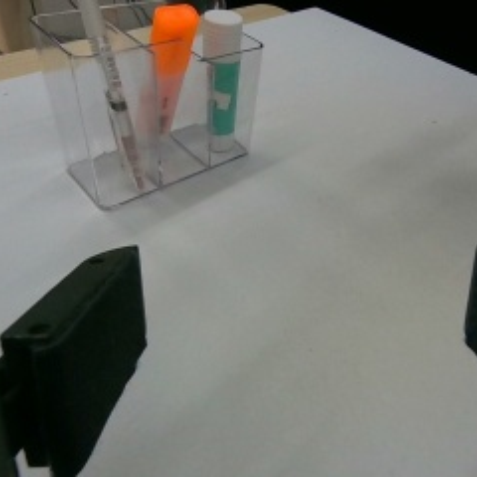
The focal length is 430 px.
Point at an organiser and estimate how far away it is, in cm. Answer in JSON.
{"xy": [118, 173], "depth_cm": 26.6}
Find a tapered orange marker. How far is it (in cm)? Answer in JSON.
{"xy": [167, 32], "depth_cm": 24.6}
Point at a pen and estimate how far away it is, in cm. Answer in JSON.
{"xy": [122, 112], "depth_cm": 23.9}
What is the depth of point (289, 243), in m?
0.28
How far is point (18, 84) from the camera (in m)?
0.38
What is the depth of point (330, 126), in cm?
39.6
